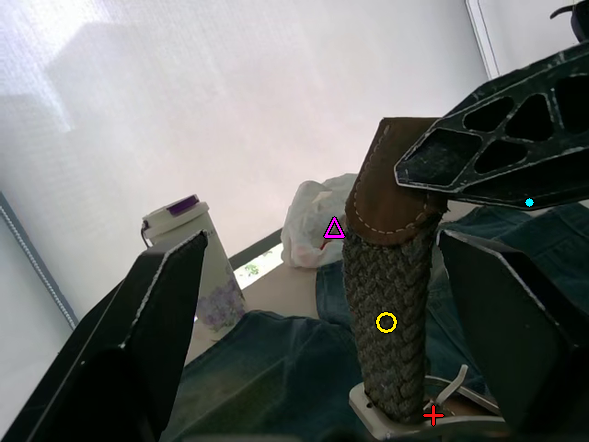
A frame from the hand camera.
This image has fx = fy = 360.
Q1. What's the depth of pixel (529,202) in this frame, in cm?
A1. 7.6 centimetres

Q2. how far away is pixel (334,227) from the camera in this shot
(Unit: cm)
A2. 58.4 centimetres

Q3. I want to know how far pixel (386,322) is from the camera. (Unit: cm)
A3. 11.4 centimetres

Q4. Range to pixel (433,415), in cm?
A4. 13.3 centimetres

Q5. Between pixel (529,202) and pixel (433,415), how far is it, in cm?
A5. 9.6 centimetres

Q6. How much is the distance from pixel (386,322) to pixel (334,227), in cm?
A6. 47.1 centimetres

